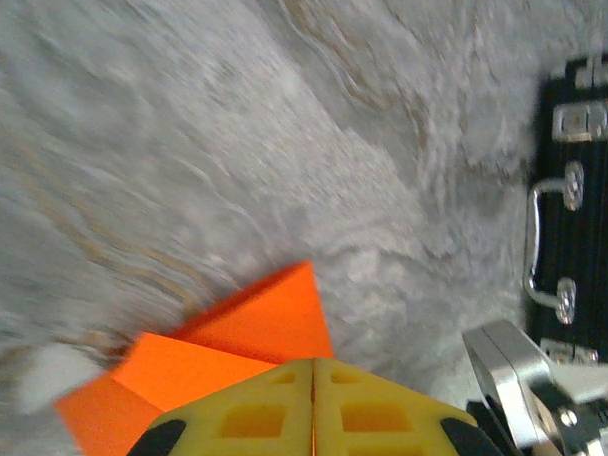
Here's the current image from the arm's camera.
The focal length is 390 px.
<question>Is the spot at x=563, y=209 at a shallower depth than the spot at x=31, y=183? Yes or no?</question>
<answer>no</answer>
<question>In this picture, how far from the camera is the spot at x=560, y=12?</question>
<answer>The estimated depth of the spot at x=560, y=12 from the camera is 35.2cm.</answer>
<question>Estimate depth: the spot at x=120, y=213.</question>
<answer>The distance from the camera to the spot at x=120, y=213 is 11.9cm.</answer>
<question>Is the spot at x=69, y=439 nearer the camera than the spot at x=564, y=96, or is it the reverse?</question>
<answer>Between the spot at x=69, y=439 and the spot at x=564, y=96, the one that comes first in depth is the spot at x=69, y=439.</answer>
